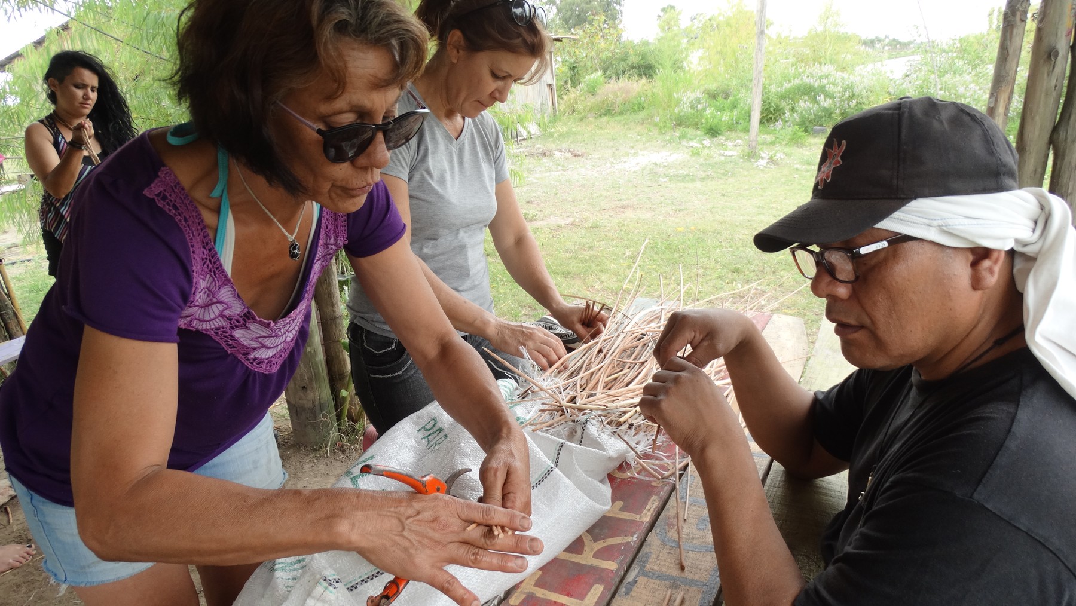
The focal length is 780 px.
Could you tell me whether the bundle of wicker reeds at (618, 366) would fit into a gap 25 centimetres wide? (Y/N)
N.
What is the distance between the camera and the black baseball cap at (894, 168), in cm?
69.9
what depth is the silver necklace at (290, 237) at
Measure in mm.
850
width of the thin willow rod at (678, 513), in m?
0.004
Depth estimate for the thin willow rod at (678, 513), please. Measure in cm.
89.6
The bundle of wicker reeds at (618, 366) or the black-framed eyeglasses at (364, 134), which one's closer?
black-framed eyeglasses
